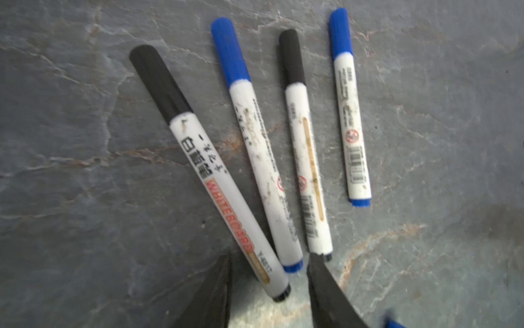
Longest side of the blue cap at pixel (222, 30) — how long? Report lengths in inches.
From one end to the other, the blue cap at pixel (222, 30) is roughly 1.4 in.
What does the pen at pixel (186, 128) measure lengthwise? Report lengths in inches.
Measured end to end, the pen at pixel (186, 128) is approximately 5.4 in.
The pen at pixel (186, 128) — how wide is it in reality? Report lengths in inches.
The estimated width of the pen at pixel (186, 128) is 0.5 in.
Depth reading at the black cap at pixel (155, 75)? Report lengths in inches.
Looking through the camera, the black cap at pixel (155, 75) is about 3.4 in away.
